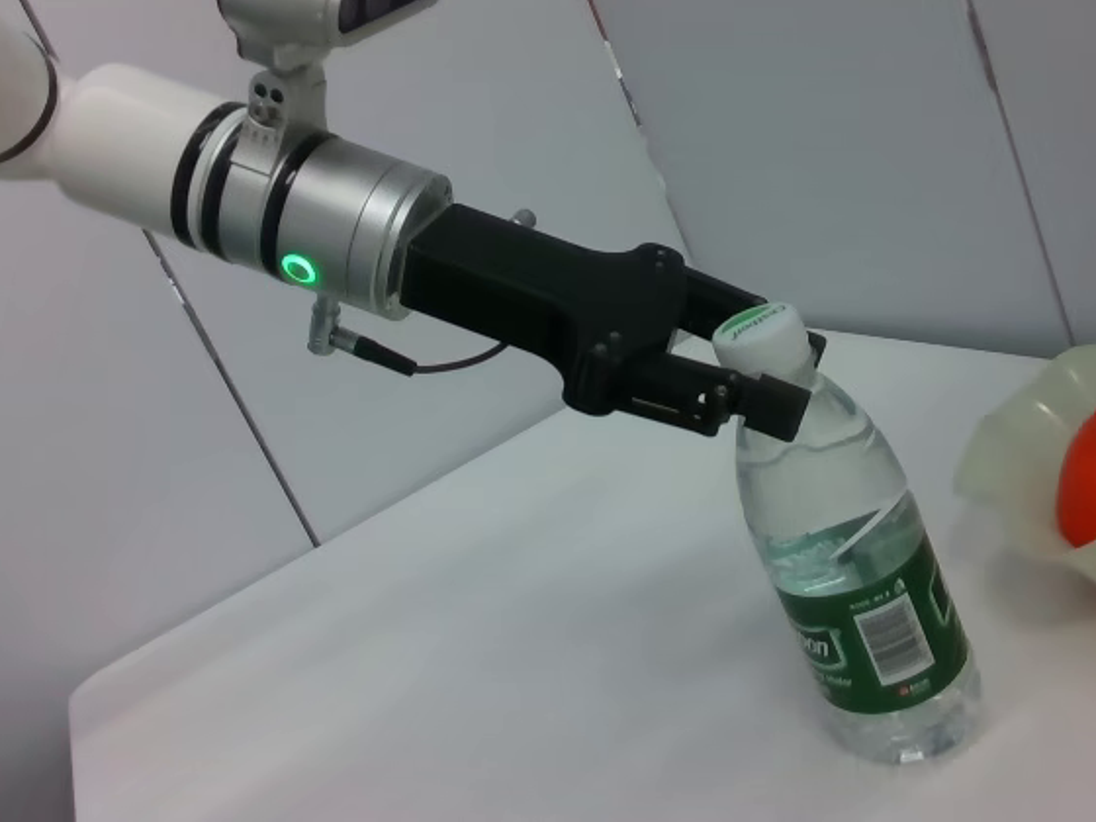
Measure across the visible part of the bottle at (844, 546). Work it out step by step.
Real size ≈ 18.0 cm
Edge pixels: (750, 310), (928, 757)
Size in the image = √((928 - 750)² + (757 - 310)²) = 481 px
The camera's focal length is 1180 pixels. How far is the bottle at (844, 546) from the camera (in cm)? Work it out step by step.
Depth = focal length · real size / size in the image = 1180 · 18.0 / 481 = 44.2 cm
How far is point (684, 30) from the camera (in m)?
0.895
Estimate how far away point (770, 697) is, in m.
0.514
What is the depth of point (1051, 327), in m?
0.732
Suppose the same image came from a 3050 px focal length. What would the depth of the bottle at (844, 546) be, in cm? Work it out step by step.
Depth = focal length · real size / size in the image = 3050 · 18.0 / 481 = 114.1 cm
